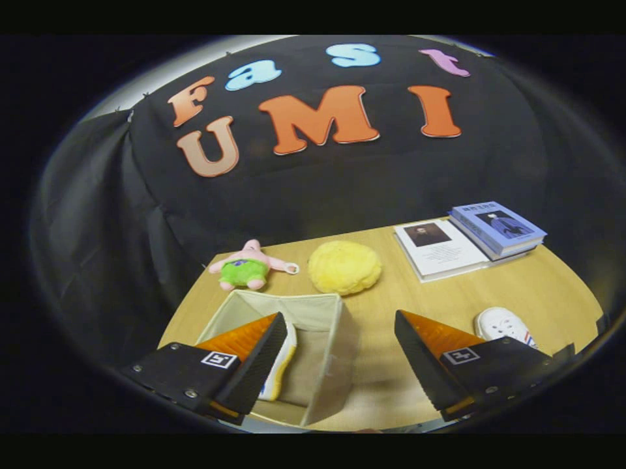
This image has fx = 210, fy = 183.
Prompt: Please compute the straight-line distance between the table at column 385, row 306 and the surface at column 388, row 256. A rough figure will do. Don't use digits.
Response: Eighteen centimetres.

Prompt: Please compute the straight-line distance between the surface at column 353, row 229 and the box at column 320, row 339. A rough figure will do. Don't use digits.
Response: Forty-seven centimetres.

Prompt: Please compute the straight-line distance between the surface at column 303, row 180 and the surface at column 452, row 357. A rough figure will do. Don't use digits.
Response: Sixty-four centimetres.

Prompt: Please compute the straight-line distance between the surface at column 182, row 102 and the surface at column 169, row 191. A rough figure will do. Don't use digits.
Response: Thirty-nine centimetres.

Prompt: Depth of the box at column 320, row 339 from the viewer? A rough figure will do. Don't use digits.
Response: Thirty-two centimetres.

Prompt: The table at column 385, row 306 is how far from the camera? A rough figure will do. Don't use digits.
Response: Thirty-seven centimetres.

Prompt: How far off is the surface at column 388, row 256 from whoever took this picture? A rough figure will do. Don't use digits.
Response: Fifty-two centimetres.

